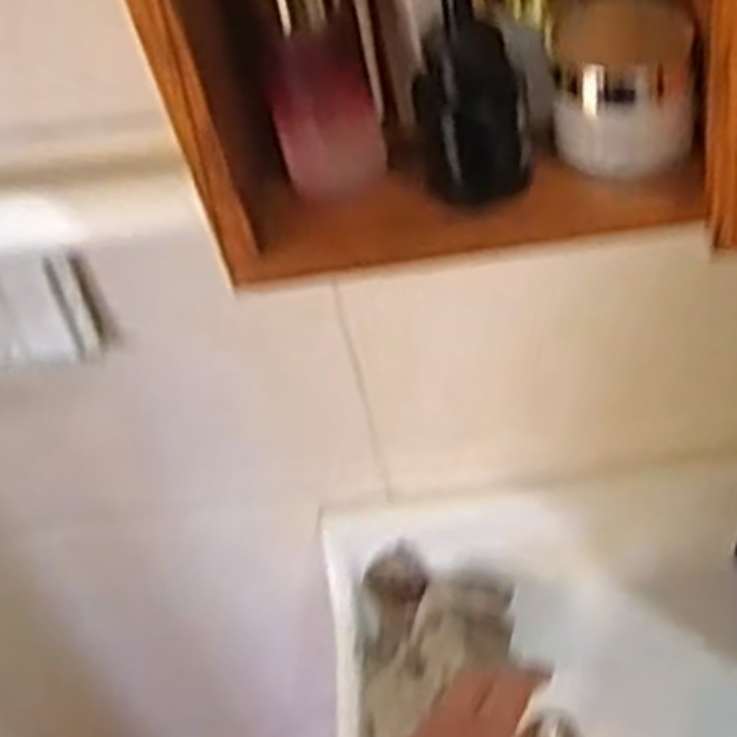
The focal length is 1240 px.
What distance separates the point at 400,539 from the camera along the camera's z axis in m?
0.815

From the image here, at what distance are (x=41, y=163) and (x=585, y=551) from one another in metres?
0.421

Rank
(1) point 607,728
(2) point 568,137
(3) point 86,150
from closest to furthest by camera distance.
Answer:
(2) point 568,137 → (3) point 86,150 → (1) point 607,728

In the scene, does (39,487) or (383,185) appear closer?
(383,185)

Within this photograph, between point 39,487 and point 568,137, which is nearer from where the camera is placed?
point 568,137

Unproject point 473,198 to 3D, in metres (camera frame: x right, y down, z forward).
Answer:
(0.045, -0.072, 0.522)

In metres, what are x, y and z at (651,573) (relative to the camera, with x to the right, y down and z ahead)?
(0.188, 0.137, 0.809)

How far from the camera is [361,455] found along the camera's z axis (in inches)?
31.29

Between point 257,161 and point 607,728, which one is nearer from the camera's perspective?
point 257,161

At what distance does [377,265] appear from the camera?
1.681 feet

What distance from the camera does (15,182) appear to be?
62.2 cm

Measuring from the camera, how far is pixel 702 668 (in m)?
0.796

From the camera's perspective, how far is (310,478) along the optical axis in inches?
31.89

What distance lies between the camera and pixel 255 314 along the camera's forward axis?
27.68 inches

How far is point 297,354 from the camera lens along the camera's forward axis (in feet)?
2.382

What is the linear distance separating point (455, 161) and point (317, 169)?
2.39 inches

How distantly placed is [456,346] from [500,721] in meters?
0.241

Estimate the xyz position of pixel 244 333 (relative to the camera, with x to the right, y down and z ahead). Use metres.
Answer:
(-0.068, -0.020, 0.713)

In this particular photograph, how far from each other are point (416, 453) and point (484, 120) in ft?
1.152

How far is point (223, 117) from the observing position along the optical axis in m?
0.526

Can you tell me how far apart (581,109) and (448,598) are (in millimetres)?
399

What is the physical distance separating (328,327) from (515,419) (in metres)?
0.162

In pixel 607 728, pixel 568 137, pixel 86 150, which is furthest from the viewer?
pixel 607 728
